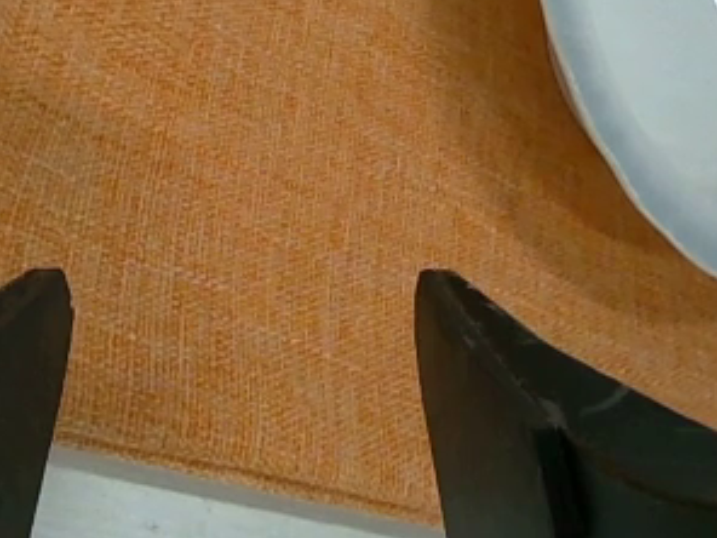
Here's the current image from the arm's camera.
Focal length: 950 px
1. Who's closer to the camera, the point at (20,456) or the point at (507,204)?
point at (20,456)
2. Could you figure out which of the point at (182,185) and the point at (589,333) is farther away?
point at (589,333)
3. Could you figure out which of the point at (357,456) and the point at (30,388) is farther away?
point at (357,456)
4. Does the point at (640,66) lie beyond 0.2 meters of the camera?
Yes
5. What distance separates the point at (30,388) from the point at (182,185)? Answer in m.
0.104
